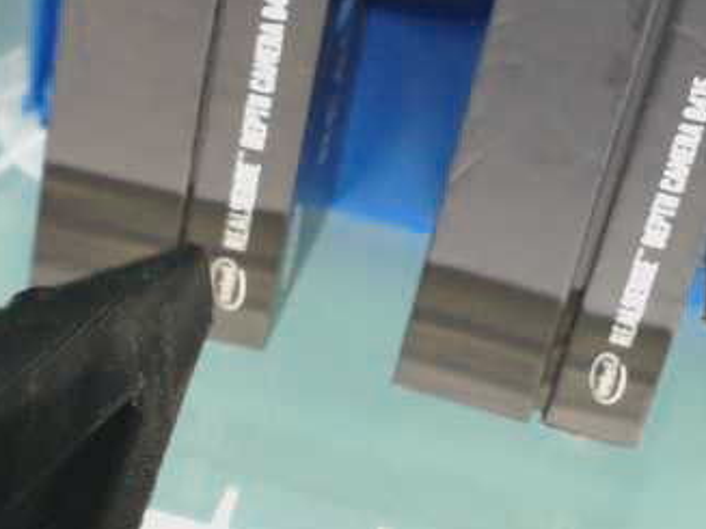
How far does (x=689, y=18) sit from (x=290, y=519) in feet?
0.402

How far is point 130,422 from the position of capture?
144mm

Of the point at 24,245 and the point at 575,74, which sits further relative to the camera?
the point at 24,245

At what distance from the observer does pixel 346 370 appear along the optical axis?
32.7 cm

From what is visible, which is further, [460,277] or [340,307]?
[340,307]

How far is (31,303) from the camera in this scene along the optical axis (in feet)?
0.426

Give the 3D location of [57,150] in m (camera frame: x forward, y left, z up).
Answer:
(0.293, 0.060, 0.024)

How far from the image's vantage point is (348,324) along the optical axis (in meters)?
0.343

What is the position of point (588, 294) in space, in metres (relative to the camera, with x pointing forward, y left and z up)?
(0.284, -0.048, -0.006)

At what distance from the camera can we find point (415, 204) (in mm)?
379

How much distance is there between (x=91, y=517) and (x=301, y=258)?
0.655ft

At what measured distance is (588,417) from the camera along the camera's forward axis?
295 millimetres

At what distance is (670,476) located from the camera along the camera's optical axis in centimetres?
31.7

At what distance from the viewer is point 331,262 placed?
365 mm

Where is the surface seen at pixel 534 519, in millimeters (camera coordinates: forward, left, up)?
(292, -38, -53)

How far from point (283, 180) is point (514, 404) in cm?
6.8

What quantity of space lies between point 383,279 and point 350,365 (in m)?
0.041

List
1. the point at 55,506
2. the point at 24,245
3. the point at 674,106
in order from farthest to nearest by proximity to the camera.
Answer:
the point at 24,245 → the point at 674,106 → the point at 55,506

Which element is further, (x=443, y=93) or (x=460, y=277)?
(x=443, y=93)

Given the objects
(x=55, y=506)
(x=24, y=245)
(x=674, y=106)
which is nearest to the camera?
(x=55, y=506)

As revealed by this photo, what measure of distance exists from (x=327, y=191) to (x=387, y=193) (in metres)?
0.027

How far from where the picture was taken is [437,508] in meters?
0.289

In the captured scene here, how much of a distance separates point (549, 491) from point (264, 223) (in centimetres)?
8.4
